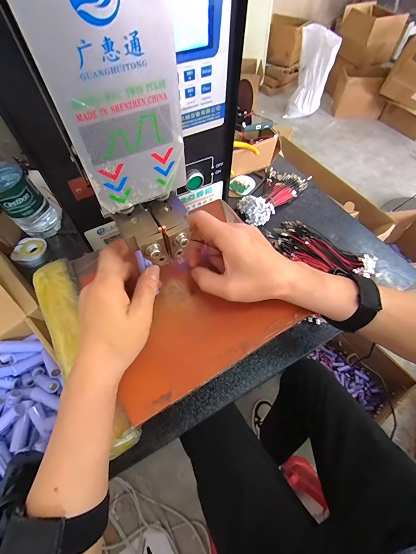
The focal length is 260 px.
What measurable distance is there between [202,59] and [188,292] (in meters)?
0.238

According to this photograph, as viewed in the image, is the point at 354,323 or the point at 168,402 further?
the point at 354,323

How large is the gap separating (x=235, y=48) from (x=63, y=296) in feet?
1.024

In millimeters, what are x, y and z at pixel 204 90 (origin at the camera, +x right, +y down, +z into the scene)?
(-3, -204, 286)

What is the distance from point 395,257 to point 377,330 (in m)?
0.264

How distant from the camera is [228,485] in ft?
1.345

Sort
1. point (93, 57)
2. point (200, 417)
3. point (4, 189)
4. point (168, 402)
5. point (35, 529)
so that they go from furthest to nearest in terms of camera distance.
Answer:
point (4, 189) → point (200, 417) → point (168, 402) → point (35, 529) → point (93, 57)

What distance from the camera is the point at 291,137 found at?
7.506 feet

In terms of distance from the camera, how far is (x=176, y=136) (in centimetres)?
17.3

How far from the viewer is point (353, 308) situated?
10.22 inches

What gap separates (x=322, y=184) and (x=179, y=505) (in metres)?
1.335

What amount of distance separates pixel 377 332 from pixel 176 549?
1004mm

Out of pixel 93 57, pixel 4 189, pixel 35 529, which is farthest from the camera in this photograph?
pixel 4 189

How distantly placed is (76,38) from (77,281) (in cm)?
23.1

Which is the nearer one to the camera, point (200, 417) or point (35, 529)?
point (35, 529)

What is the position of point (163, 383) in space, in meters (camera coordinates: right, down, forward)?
(-0.040, 0.097, 0.238)

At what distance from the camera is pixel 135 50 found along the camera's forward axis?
12.8 cm

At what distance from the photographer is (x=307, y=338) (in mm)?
389

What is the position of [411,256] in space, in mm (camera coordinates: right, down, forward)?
(1139, -113, 1467)

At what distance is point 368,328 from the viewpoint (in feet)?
0.904

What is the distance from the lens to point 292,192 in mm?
548

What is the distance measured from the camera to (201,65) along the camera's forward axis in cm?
26.6
